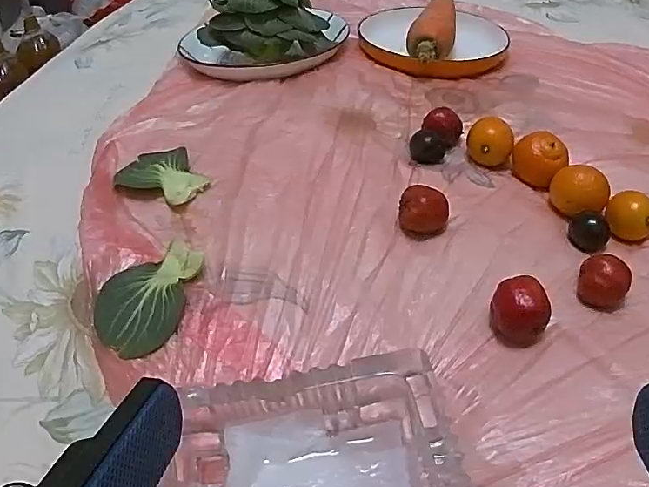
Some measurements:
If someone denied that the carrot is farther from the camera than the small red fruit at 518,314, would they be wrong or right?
Wrong.
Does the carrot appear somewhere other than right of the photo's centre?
No.
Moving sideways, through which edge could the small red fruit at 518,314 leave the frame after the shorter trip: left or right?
Right.
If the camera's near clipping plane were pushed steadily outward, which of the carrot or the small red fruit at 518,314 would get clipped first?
The small red fruit.
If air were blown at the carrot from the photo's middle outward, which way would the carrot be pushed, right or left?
Right.
